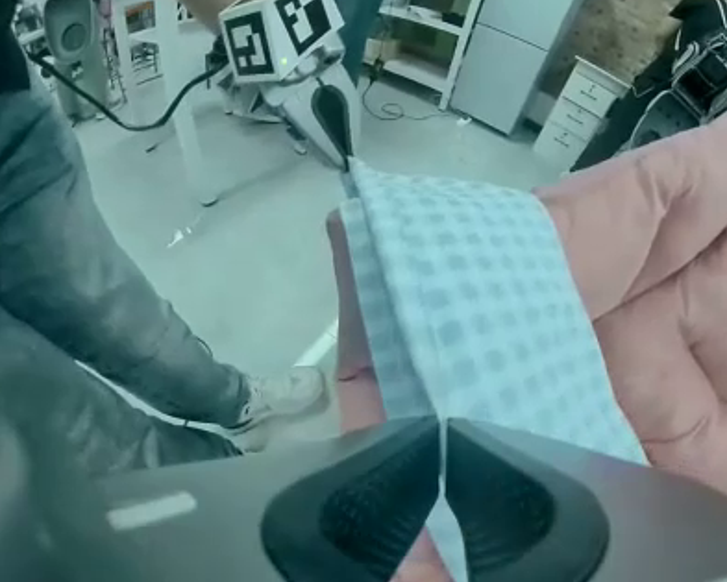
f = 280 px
The depth of the checked garment near (470, 318) is 6.8 inches.
The depth of the spot at pixel (694, 191) is 7.0 inches.
The depth of the spot at pixel (511, 58) is 49.3 inches.
